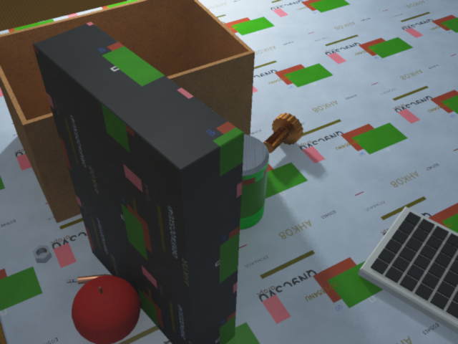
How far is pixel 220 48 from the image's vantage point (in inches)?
29.90

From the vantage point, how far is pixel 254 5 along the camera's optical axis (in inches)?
44.03

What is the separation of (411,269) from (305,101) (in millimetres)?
359

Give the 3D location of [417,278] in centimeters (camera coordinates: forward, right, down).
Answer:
(62.5, 22.4, 12.6)

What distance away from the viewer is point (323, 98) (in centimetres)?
89.5

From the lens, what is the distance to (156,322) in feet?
1.93

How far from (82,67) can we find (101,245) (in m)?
0.25

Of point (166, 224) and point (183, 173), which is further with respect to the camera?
point (166, 224)

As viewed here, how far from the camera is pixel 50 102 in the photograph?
491mm

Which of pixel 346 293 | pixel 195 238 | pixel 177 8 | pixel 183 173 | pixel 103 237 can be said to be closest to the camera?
pixel 183 173

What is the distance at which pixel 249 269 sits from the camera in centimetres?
65.1

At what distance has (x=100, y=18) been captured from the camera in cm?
75.8

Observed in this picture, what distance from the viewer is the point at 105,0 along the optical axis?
9.222 ft

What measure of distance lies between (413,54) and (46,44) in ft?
2.47

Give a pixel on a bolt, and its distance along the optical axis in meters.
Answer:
(284, 132), 0.784 meters

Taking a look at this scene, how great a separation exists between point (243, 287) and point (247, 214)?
93 millimetres

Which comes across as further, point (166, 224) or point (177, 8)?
point (177, 8)

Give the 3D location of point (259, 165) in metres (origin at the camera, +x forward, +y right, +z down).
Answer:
(0.623, 0.036, -0.007)
